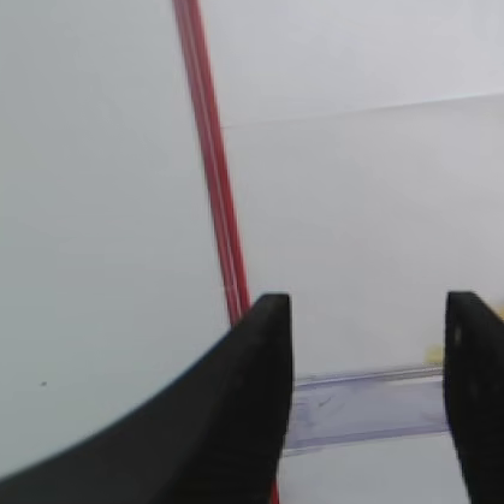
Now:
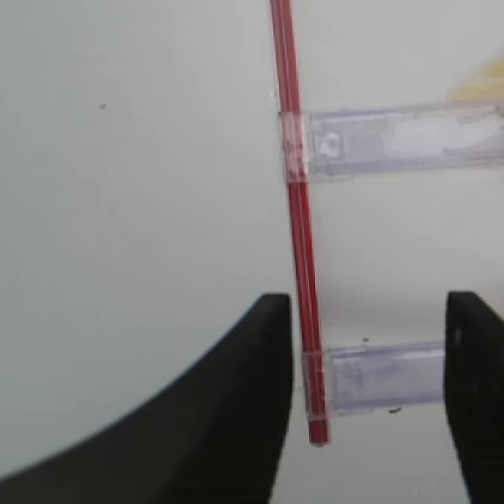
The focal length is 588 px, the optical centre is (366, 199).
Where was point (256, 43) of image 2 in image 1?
[207, 313]
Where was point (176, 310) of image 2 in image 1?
out of view
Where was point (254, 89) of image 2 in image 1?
hidden
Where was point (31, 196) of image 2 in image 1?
out of view
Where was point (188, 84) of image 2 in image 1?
[133, 358]
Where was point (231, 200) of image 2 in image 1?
hidden
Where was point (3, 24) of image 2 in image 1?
out of view
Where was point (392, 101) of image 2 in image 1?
[360, 366]
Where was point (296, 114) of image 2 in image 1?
hidden
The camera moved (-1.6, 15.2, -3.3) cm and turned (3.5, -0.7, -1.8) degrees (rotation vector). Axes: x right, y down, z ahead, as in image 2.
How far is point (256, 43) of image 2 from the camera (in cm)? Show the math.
Same point in image 1: (207, 313)
Lens distortion: small
Without the rotation = (207, 313) rotated by (-3.5, 0.7, 1.8) degrees = (208, 345)
Shift in y = 345 - 43 = 302 px
Pixels from centre = 345 - 199 = 146 px
Depth = (focal length · move down - pixels from centre · move ahead) / shift = (588 · 15.2 - 146 · (-3.3)) / 302 = (8937.6 - (-481.8)) / 302 = 9419.4 / 302 = 31.2 cm
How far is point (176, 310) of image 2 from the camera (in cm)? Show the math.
Same point in image 1: out of view, so can't triangulate
Depth ≈ 33.2 cm
